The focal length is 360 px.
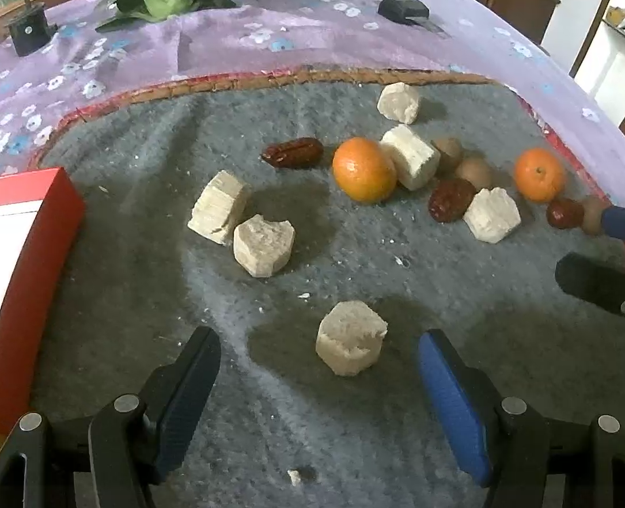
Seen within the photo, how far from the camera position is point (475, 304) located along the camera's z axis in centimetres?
15.2

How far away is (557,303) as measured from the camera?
15.4 cm

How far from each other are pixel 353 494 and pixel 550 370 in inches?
4.19

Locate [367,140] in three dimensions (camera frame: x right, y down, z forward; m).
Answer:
(0.026, -0.055, 0.165)

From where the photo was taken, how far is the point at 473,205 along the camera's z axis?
0.17 metres

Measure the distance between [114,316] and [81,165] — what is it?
113mm

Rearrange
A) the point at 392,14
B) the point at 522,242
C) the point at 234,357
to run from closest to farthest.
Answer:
1. the point at 234,357
2. the point at 522,242
3. the point at 392,14

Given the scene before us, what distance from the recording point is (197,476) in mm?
105

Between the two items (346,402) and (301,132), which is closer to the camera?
(346,402)

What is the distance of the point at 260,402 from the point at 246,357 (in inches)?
0.73

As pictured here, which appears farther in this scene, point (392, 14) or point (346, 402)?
point (392, 14)

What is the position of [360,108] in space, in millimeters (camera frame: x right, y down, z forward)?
(33, -99, 225)

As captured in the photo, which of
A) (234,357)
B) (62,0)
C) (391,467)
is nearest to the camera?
(391,467)

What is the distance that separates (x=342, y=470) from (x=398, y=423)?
2.8 centimetres

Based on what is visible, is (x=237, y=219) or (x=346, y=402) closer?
(x=346, y=402)

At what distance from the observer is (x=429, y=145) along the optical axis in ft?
0.58

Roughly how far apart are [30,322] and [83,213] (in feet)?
0.22

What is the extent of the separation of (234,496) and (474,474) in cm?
8.4

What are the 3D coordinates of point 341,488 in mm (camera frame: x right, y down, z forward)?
(10, 84, 107)

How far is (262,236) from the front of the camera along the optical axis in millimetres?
148

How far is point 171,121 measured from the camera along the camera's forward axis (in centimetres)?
19.8

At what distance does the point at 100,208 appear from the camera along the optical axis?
16.6cm

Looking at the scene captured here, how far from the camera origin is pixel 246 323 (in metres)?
0.14
